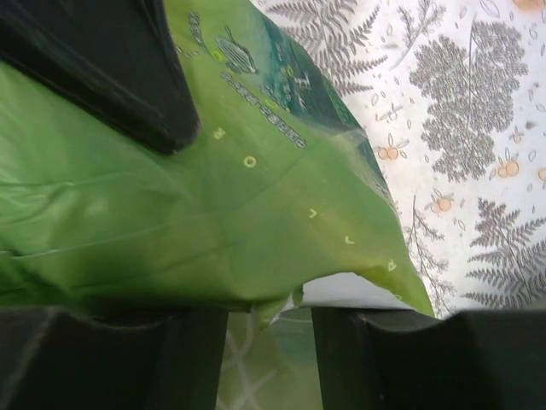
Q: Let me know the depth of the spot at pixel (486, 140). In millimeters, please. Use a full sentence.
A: The distance between the lens and the spot at pixel (486, 140) is 274mm.
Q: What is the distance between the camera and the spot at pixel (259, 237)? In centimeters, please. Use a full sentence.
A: Along the camera's viewing axis, the spot at pixel (259, 237) is 8.3cm out.
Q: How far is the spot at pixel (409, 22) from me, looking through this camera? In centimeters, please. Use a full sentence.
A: Along the camera's viewing axis, the spot at pixel (409, 22) is 28.1cm out.
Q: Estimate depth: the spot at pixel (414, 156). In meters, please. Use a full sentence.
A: The spot at pixel (414, 156) is at a depth of 0.283m.
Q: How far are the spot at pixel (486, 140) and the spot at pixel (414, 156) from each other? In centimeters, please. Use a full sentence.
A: The Euclidean distance from the spot at pixel (486, 140) to the spot at pixel (414, 156) measures 5.9cm.
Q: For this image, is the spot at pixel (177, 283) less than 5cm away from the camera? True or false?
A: False
